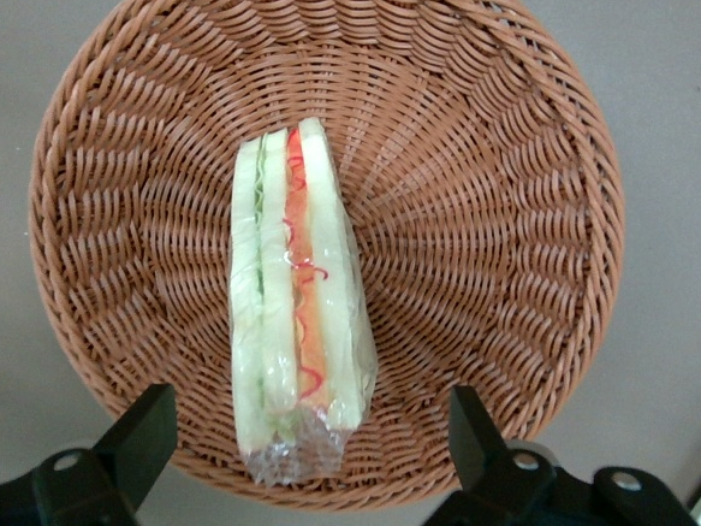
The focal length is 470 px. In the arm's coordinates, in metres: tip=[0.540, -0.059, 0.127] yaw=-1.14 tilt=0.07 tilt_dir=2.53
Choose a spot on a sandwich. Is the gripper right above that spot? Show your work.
Sandwich: pixel (293, 309)
Where the gripper would land: (319, 381)
Error right in the picture: about -0.012 m
Error up in the picture: about 0.022 m
Picture right, in the arm's axes = (cos(yaw), sin(yaw)) = (cos(-1.14), sin(-1.14)) = (0.418, -0.909)
Picture up, in the arm's axes = (-sin(yaw), cos(yaw)) = (0.909, 0.418)
Move = error right * picture right + error up * picture up = -0.012 * (0.418, -0.909) + 0.022 * (0.909, 0.418) = (0.015, 0.020) m
New position = tip + move = (0.540, -0.059) + (0.015, 0.020) = (0.555, -0.039) m
Distance to move = sqrt(0.015^2 + 0.020^2) = 0.025 m
Lined up (within 0.02 m)? 0.025 >= 0.02, so no
